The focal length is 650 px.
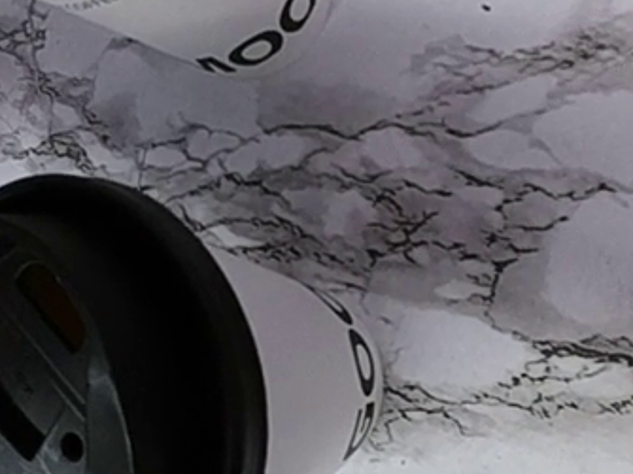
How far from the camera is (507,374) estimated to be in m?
0.19

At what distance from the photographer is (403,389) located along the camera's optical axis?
201 mm

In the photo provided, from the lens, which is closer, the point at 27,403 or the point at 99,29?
the point at 27,403

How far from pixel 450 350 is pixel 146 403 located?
12.3 cm

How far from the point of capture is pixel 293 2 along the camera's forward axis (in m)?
0.21

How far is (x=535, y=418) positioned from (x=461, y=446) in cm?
2.4

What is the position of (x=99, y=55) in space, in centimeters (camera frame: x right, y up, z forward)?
(-10.0, 8.3, 28.1)

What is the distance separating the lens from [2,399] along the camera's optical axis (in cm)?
10.2

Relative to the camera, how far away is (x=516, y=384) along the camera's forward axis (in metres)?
0.19

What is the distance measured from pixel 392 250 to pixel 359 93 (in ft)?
0.18

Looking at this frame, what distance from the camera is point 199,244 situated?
0.11m

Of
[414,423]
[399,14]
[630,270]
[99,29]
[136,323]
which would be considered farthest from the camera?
[99,29]

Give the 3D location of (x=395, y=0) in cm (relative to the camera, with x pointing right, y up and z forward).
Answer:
(2.8, 8.4, 22.2)

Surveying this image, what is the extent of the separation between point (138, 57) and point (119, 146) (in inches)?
1.59

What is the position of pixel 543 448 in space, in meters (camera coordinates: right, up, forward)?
(0.067, -0.063, 0.180)

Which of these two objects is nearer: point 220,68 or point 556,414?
point 556,414

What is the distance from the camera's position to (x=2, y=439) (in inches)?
3.90

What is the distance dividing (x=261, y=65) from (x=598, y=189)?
122mm

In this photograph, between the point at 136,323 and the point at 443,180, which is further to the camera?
the point at 443,180

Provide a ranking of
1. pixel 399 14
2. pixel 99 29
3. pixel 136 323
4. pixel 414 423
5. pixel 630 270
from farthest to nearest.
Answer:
pixel 99 29 → pixel 399 14 → pixel 414 423 → pixel 630 270 → pixel 136 323

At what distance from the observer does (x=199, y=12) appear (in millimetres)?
182

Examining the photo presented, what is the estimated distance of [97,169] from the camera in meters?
0.27
